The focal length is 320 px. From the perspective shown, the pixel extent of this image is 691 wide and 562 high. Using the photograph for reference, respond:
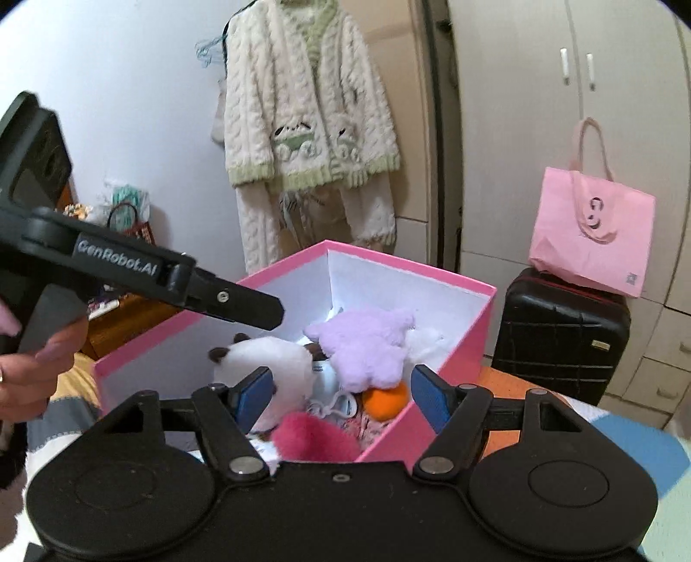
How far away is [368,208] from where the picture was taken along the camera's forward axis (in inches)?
45.30

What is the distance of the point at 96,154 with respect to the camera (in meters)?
0.91

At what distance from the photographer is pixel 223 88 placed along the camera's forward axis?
42.71 inches

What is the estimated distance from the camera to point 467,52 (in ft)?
2.14

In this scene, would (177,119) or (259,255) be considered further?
(177,119)

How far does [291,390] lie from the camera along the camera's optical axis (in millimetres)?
220

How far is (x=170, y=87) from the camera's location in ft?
3.29

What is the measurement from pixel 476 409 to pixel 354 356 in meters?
0.16

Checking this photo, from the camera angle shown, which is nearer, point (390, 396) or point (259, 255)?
point (390, 396)

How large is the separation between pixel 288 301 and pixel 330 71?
0.83 meters

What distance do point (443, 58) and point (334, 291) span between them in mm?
1064

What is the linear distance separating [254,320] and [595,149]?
0.90m

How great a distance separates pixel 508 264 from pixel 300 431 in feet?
2.92

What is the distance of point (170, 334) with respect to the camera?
0.26 m

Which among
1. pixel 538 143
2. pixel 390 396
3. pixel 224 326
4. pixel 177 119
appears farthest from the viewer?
pixel 177 119

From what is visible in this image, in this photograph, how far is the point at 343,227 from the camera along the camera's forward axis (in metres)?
1.36

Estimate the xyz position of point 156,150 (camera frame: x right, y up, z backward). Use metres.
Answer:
(-0.772, 0.625, -1.088)

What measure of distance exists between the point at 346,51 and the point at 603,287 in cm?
99.7

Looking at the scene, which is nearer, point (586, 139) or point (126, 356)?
point (126, 356)

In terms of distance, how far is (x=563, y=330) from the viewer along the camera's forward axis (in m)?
0.63

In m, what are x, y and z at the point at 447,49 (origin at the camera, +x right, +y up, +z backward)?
(0.400, 0.929, -0.882)

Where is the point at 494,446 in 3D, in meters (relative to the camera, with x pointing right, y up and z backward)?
(0.133, -0.127, -0.235)

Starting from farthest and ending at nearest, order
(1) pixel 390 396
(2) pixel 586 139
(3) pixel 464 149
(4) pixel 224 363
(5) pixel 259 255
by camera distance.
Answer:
(5) pixel 259 255 → (3) pixel 464 149 → (2) pixel 586 139 → (1) pixel 390 396 → (4) pixel 224 363
